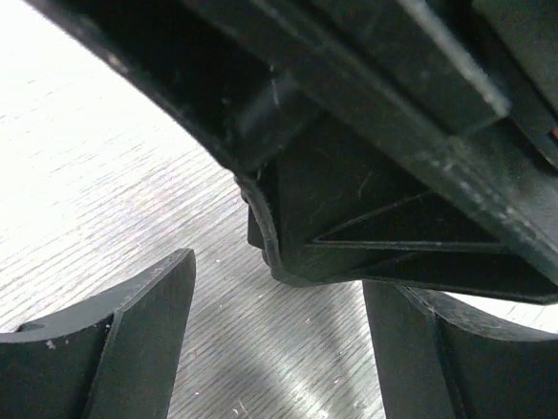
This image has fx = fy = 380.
Does the camera see point 419,248 from a shorter distance than point 397,265? (Y/N) Y
i need the depth for point 257,339 Close to 157 millimeters.
Give an estimate of the distance between point 257,339 and point 440,278. It comes to 97 millimeters.
I'd like to know the distance between point 419,248 and point 231,97. Roughly 42 millimeters.
From where this photo was taken, how far away is point 440,278? About 80 millimeters from the camera.
